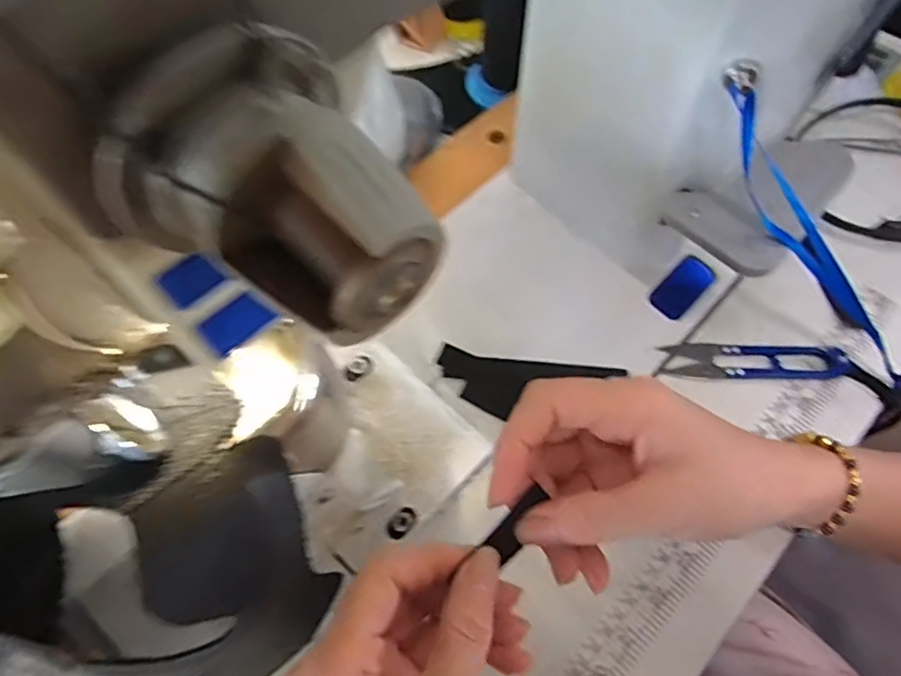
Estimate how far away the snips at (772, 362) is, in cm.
40.4
